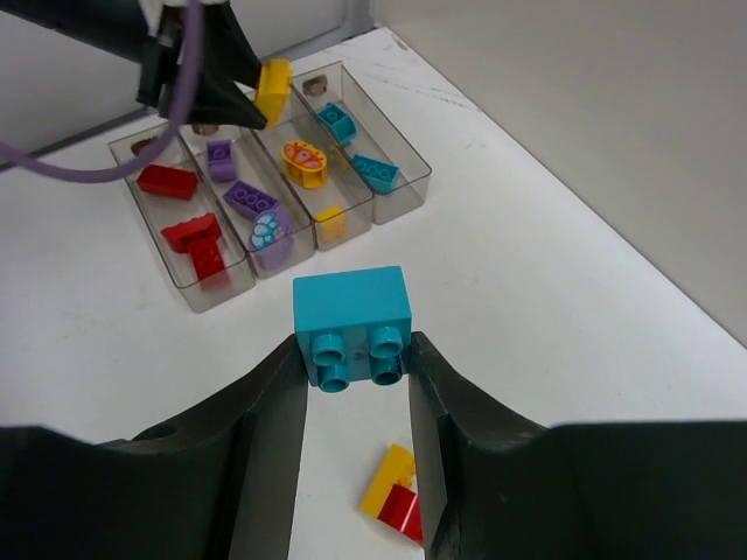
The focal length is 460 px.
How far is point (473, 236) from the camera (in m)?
0.571
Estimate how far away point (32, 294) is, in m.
0.508
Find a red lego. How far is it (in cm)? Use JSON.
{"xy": [165, 181], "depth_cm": 56.3}
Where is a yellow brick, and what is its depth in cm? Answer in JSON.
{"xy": [398, 467], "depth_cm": 40.7}
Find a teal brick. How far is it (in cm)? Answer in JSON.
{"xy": [351, 315], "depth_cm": 12.6}
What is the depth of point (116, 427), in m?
0.443
